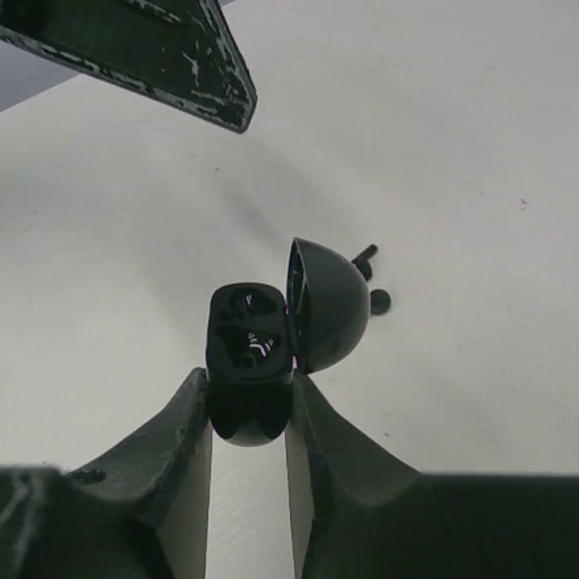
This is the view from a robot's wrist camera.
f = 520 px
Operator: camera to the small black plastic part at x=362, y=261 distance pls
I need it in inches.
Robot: 13.2
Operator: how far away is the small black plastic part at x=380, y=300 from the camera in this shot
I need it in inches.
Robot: 12.3
